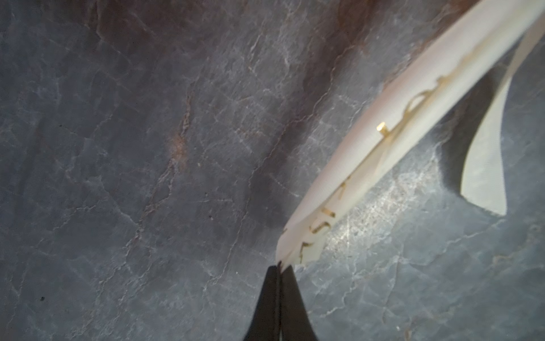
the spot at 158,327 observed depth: 15.1 centimetres
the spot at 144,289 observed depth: 14.5 centimetres
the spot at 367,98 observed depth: 10.3 centimetres
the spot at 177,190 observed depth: 12.6 centimetres
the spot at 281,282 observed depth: 8.2 centimetres
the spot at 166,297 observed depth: 14.4 centimetres
